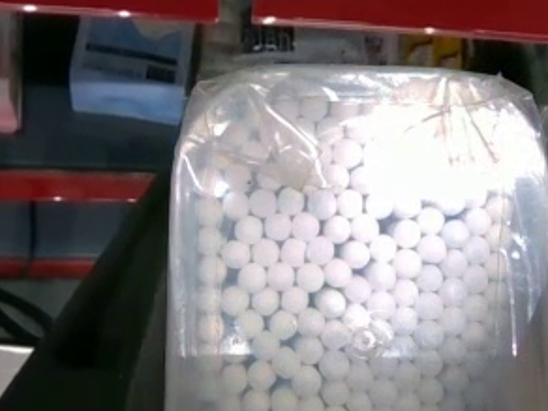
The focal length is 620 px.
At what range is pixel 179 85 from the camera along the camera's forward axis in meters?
0.65

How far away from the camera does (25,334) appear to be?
1.11 m

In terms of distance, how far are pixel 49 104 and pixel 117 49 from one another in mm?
99

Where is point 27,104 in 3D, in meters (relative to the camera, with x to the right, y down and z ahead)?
(-0.265, -0.108, 0.674)

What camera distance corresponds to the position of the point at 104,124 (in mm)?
681

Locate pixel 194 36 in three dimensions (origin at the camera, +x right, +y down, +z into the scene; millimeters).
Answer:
(-85, -180, 664)

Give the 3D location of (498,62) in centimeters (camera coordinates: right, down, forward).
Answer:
(25.7, -16.2, 69.4)

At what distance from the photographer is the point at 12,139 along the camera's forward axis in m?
0.67

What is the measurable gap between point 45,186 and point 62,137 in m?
0.06

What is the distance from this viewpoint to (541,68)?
68.2 centimetres

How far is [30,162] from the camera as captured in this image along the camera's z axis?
0.68m

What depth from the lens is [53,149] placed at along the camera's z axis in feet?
2.22

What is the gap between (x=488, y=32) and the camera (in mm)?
314

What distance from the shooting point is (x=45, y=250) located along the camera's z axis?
3.425ft
